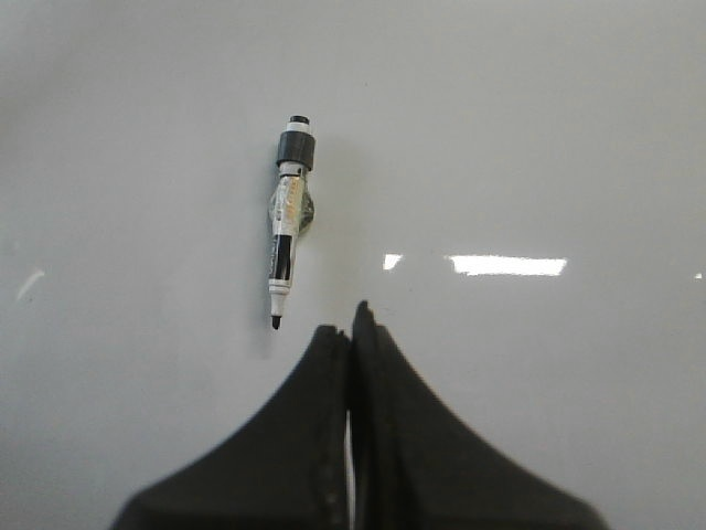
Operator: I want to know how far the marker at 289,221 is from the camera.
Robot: 14 inches.
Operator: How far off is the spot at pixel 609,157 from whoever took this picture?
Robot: 15 inches.
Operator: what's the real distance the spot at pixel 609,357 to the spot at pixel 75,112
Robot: 16 inches.
